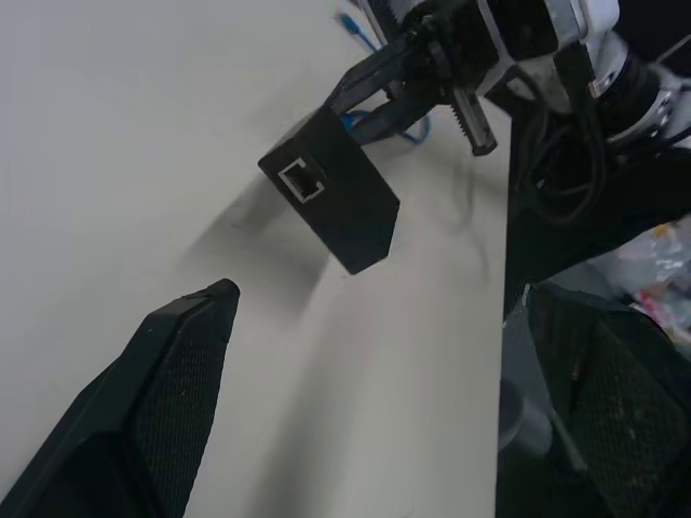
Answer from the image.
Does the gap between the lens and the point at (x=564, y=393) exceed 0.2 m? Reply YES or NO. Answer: NO
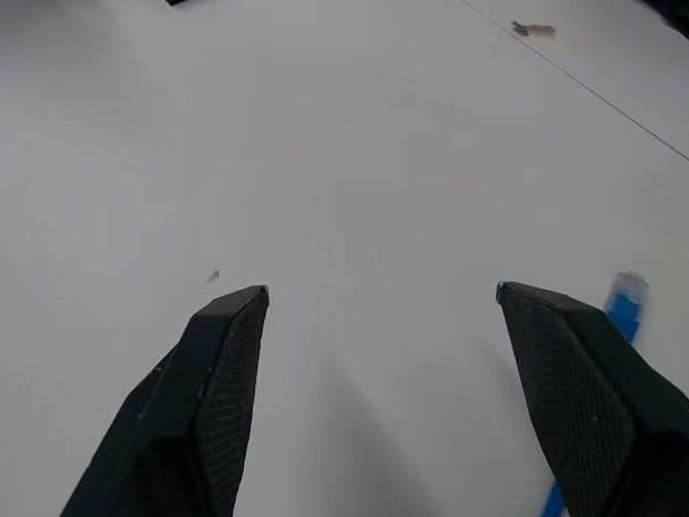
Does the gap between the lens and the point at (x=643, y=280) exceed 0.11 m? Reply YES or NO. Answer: YES
